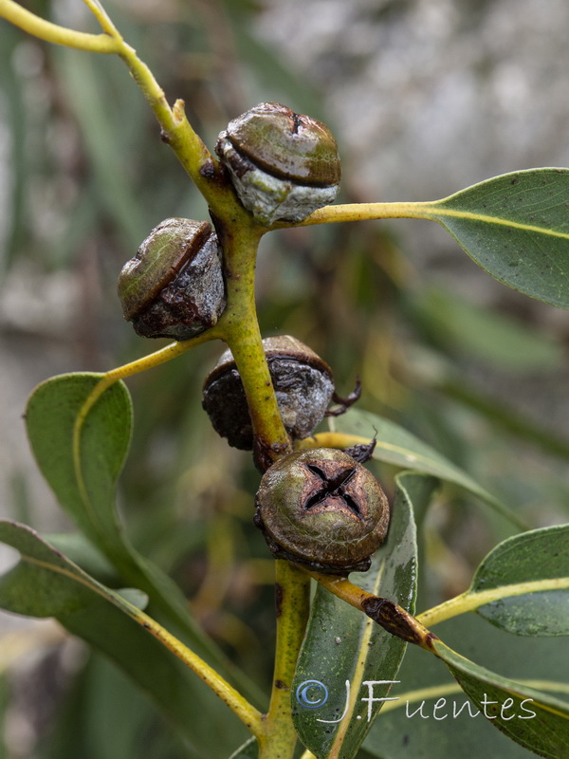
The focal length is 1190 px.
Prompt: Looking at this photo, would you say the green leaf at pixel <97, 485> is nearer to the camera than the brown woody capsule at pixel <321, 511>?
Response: no

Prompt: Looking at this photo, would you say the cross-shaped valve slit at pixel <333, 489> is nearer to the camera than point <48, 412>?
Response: yes

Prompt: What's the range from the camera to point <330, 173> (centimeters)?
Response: Roughly 16.2 cm.

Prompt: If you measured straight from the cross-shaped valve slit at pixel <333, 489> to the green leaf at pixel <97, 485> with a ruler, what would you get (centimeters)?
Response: They're about 6.9 cm apart.

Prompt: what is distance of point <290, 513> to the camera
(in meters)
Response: Looks like 0.165 m.

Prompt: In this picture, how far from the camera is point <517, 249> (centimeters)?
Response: Roughly 18.6 cm from the viewpoint.

